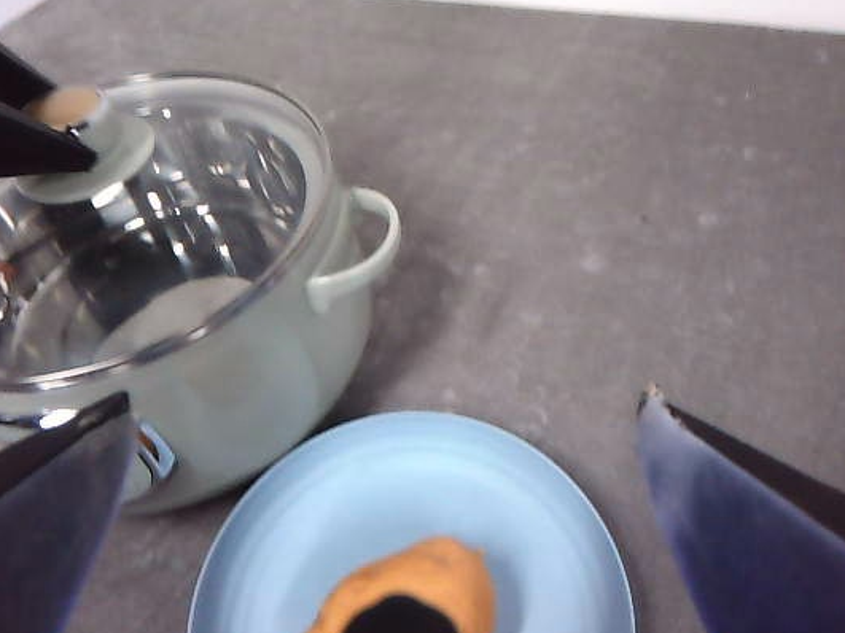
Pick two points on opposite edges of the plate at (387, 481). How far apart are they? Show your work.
Real size ≈ 18.9 cm
Opposite edges: (220, 534), (608, 534)
Size in the image = 608 - 220 = 388 px
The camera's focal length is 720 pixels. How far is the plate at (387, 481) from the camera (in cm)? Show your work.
Depth = focal length × real size / size in the image = 720 × 18.9 / 388 = 35.1 cm
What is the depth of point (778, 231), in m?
0.479
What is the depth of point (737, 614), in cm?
10.0
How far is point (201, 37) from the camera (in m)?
0.798
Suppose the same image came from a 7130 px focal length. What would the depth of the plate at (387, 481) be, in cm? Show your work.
Depth = focal length × real size / size in the image = 7130 × 18.9 / 388 = 347.3 cm
